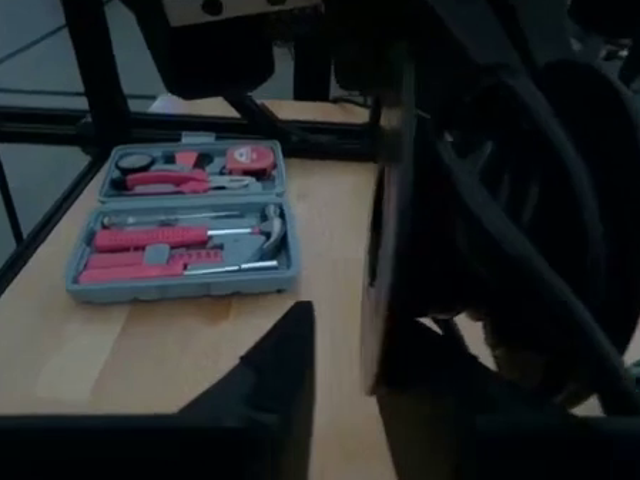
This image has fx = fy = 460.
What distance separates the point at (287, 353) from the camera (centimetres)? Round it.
8 centimetres
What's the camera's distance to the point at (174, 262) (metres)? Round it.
0.41 metres
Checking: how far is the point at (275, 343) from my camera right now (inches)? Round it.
3 inches
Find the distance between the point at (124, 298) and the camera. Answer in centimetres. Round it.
39 centimetres
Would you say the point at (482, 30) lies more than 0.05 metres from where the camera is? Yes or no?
yes
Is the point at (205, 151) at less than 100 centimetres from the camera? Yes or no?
yes
